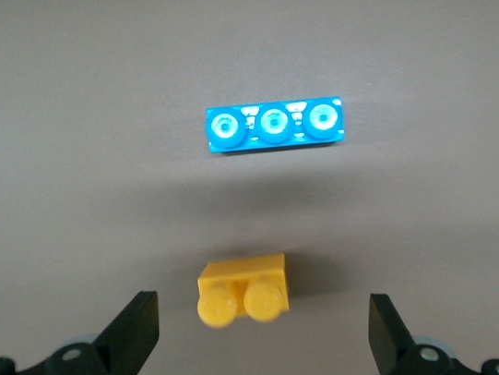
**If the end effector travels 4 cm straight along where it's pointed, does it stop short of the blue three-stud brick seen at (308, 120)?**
yes

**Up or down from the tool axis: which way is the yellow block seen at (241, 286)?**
In the gripper's own frame, the vertical direction toward the yellow block seen at (241, 286) is down.

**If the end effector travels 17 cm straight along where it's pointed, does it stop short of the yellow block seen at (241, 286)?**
no

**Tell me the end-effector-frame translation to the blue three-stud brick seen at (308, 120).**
Move 24 mm right, 85 mm up and 81 mm forward.

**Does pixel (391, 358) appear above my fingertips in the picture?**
No.

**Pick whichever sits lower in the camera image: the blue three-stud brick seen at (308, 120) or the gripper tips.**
The gripper tips are lower in the camera image.

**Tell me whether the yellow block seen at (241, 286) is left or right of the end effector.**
My answer: left.

